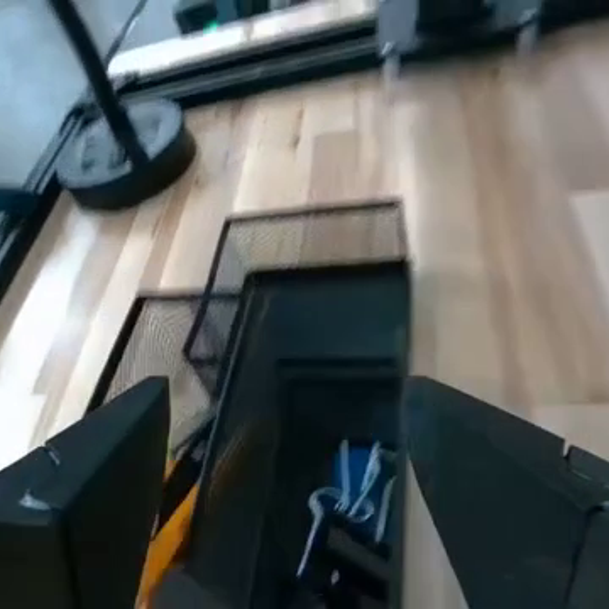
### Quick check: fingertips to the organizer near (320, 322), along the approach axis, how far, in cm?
The organizer near (320, 322) is 20.7 cm ahead.

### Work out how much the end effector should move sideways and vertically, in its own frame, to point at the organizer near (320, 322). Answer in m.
Shift 0.032 m right and 0.063 m down.

